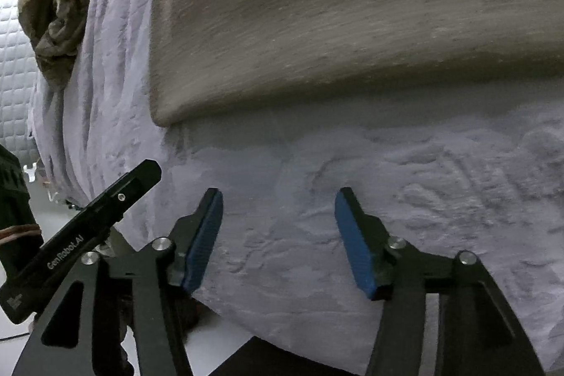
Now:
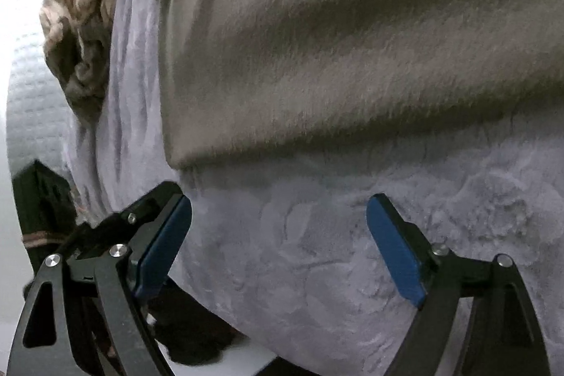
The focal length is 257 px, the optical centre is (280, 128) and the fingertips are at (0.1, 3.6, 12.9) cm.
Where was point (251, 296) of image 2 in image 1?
[252, 280]
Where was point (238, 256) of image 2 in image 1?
[236, 230]
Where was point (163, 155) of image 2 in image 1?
[146, 110]
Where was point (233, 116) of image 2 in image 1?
[254, 55]
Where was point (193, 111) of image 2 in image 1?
[195, 55]
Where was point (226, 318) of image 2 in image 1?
[212, 304]
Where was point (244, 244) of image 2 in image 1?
[248, 215]
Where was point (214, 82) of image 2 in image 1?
[229, 20]
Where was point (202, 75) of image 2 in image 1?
[212, 13]
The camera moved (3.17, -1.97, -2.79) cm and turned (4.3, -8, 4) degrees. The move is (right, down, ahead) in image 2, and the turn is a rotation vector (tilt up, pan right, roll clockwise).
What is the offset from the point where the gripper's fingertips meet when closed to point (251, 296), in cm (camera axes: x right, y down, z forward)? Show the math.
In image 1: (252, 280)
Lens distortion: too large to triangulate
Depth ≈ 16.2 cm
Right of the camera ≈ -2.2 cm
Down from the camera ≈ 12.6 cm
Offset = (right, down, depth) - fingertips = (-2.2, 12.6, 16.2) - (0.1, 3.6, 12.9) = (-2.3, 9.0, 3.3) cm
Between the fingers? no
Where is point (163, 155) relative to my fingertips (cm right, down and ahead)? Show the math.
In image 1: (146, 110)
Lens distortion: too large to triangulate
Depth ≈ 26.9 cm
Right of the camera ≈ -13.3 cm
Down from the camera ≈ 3.0 cm
Offset = (right, down, depth) - fingertips = (-13.3, 3.0, 26.9) - (0.1, 3.6, 12.9) = (-13.4, -0.6, 14.0) cm
Between the fingers? no
